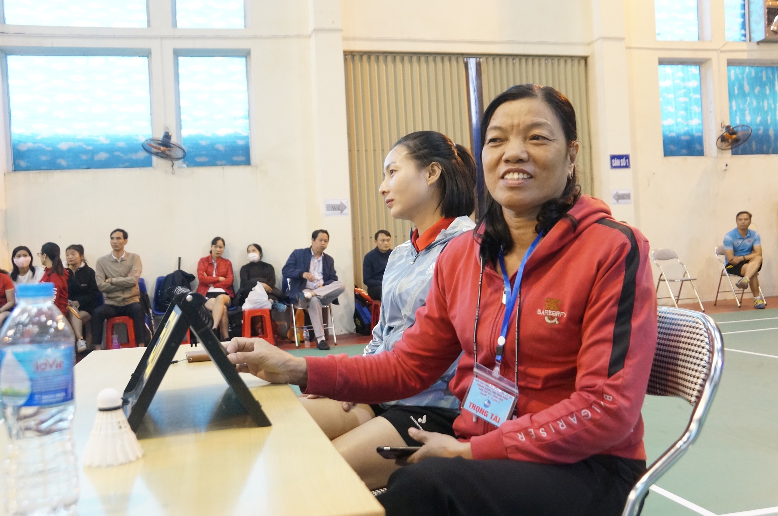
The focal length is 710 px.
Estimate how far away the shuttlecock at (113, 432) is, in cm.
77.7
